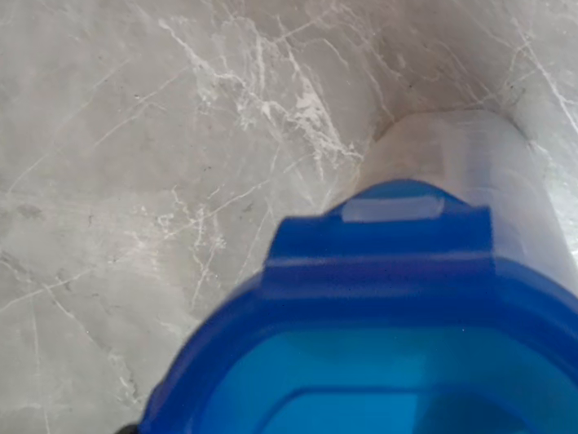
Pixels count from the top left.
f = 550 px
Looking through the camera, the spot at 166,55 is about 24 centimeters away.
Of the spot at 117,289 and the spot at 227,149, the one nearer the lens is the spot at 227,149.
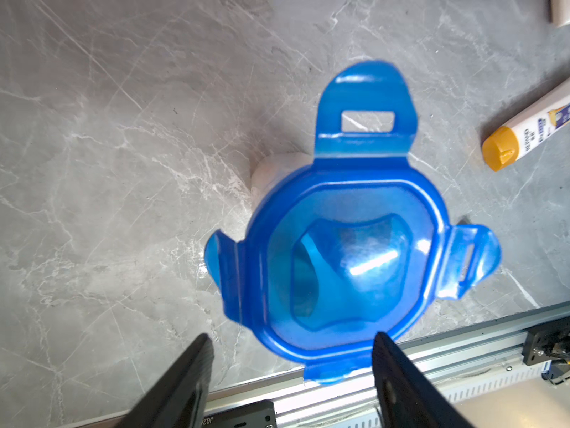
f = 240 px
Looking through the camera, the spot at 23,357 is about 24 centimeters away.
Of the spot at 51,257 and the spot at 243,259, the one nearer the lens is the spot at 243,259.
